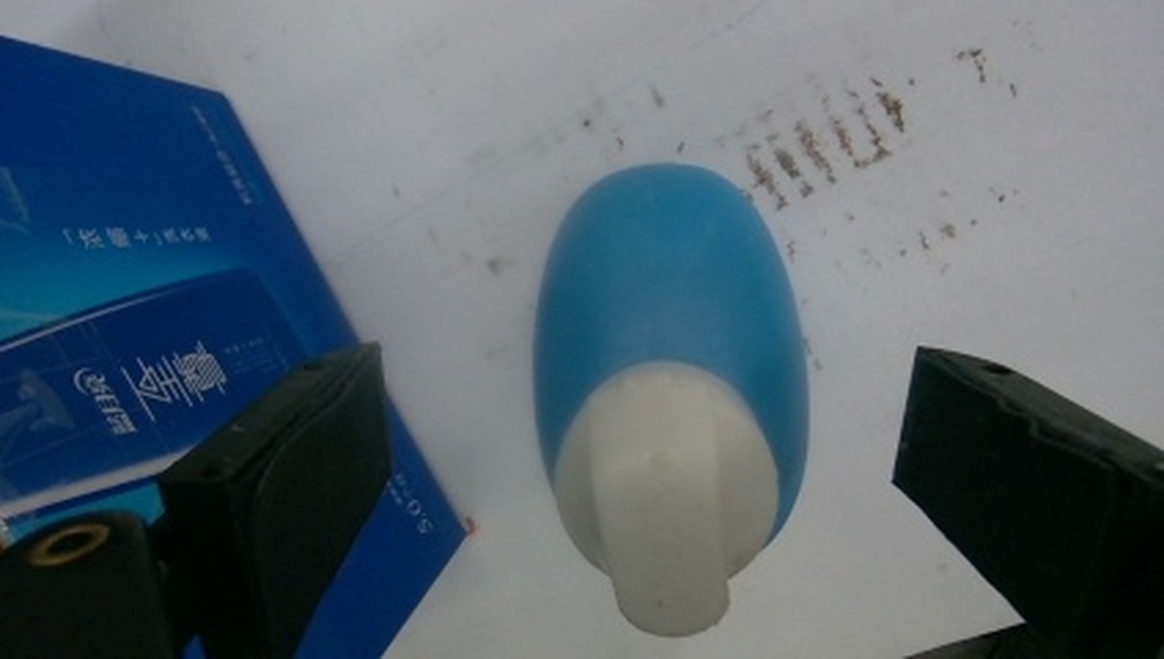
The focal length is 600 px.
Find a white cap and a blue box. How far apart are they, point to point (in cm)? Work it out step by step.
White cap: at (665, 476), depth: about 7.9 cm
Blue box: at (168, 300), depth: about 20.3 cm
Difference in the image plane: about 15.6 cm
Depth difference = 20.3 - 7.9 = 12.4 cm
Straight-line distance = sqrt(difference in the image plane^2 + depth difference^2) = sqrt(15.6^2 + 12.4^2) = 19.9 cm
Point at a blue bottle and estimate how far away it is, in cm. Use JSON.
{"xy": [668, 347], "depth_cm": 9.7}
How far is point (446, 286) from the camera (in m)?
0.28
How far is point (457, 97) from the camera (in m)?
0.27
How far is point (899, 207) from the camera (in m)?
0.25
